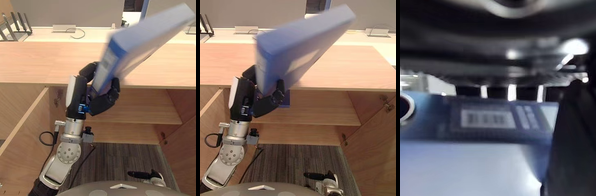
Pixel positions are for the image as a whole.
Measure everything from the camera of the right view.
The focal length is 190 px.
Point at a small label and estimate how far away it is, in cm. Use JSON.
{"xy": [485, 118], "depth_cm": 7.6}
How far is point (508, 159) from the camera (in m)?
0.07
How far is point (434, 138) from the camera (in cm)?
6.5
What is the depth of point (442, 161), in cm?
6.9
